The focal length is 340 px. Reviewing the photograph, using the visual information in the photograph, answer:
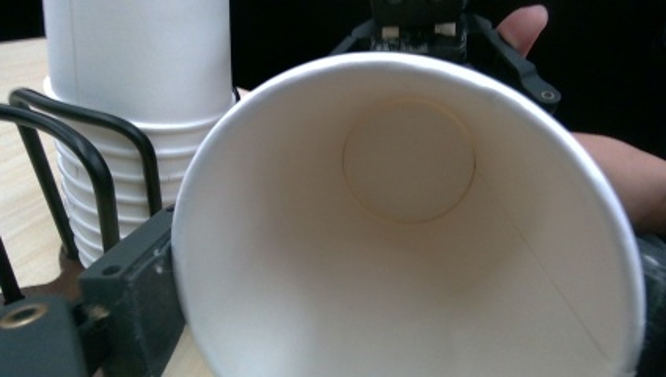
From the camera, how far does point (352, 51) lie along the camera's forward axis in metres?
0.194

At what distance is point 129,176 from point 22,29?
1.243 metres

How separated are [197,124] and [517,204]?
0.145m

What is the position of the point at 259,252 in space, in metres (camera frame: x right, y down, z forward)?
(-0.019, 0.017, 0.089)

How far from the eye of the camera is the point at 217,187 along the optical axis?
72 millimetres

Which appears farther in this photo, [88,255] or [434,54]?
[88,255]

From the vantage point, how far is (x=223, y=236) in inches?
3.08

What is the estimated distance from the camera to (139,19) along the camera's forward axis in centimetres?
13.6

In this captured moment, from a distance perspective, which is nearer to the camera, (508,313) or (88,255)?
(508,313)

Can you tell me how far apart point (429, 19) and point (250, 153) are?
0.142 meters

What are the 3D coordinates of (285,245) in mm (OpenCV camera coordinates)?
(-14, 16, 97)

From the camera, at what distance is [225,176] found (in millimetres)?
72

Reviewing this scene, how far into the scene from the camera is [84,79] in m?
0.141

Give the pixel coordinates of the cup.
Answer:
(409,236)

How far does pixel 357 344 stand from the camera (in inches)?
3.61

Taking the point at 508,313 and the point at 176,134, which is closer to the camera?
the point at 508,313

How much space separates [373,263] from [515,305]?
4.8cm

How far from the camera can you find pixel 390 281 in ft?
0.360
